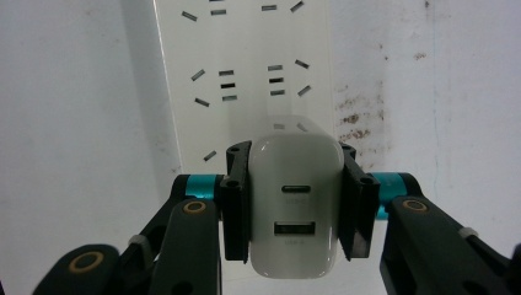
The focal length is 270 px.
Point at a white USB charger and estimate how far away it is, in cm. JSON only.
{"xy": [296, 205], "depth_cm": 8.5}
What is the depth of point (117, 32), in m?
0.154
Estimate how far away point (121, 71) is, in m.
0.158
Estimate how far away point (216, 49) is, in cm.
13.4
